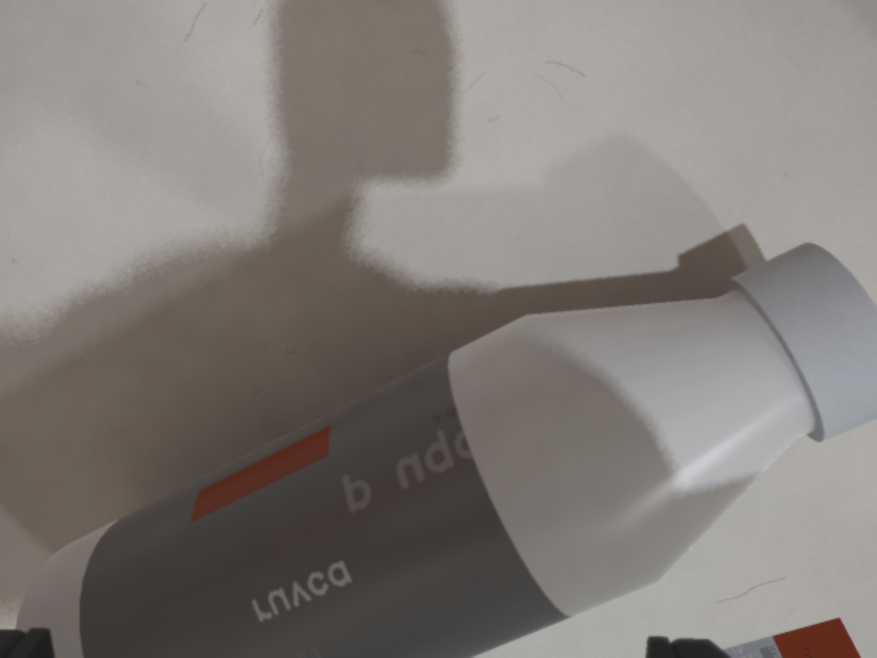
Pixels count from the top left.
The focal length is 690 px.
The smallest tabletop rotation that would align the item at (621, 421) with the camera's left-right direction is 29 deg.
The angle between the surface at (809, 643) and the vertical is 39 deg.
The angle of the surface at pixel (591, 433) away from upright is 57 deg.
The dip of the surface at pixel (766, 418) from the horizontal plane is 23 deg.
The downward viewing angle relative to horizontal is 75 deg.
